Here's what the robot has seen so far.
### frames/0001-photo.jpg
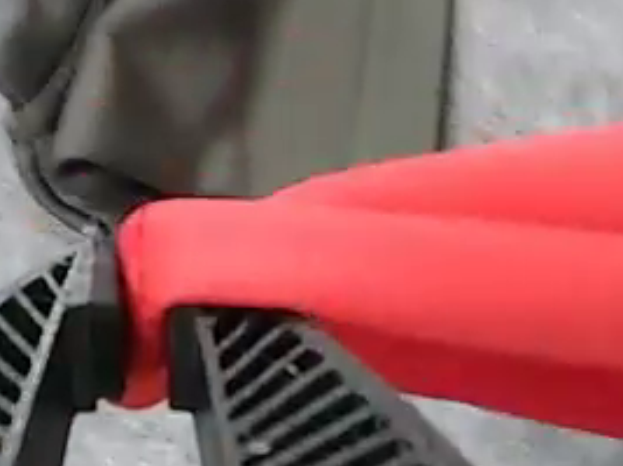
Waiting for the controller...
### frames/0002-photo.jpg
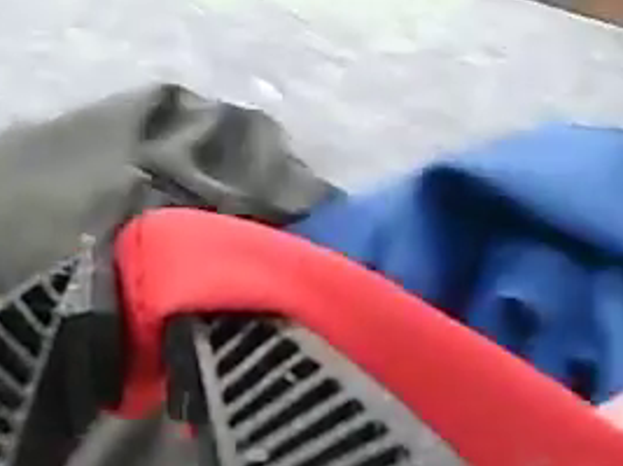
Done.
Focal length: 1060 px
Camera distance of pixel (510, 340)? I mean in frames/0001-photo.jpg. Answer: Around 12.8 cm.
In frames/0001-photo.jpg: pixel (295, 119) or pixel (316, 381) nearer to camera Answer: Pixel (316, 381).
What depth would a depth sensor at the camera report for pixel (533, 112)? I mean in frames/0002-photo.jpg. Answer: Around 48.1 cm.
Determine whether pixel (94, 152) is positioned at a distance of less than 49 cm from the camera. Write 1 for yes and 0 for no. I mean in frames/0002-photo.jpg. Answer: 1
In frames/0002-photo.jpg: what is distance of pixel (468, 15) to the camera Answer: Around 52.5 cm.
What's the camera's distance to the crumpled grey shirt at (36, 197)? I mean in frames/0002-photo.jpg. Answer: Around 36.6 cm.
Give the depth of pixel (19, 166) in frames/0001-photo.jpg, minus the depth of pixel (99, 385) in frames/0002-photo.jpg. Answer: 10.0 cm.
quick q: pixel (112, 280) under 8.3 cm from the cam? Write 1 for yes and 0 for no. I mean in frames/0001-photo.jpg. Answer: 0
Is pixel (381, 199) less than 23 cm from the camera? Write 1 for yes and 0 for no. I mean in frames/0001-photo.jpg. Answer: 1
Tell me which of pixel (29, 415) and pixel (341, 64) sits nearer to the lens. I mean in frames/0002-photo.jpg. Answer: Pixel (29, 415).
